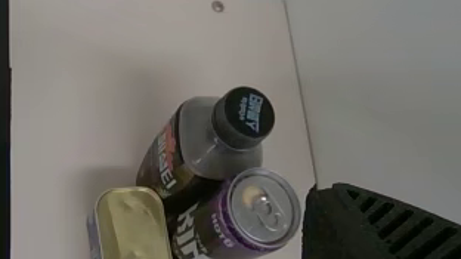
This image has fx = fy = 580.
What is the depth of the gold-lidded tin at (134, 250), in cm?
46.6
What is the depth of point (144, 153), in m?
0.54
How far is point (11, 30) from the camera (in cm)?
53.8
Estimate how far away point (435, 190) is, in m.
0.45
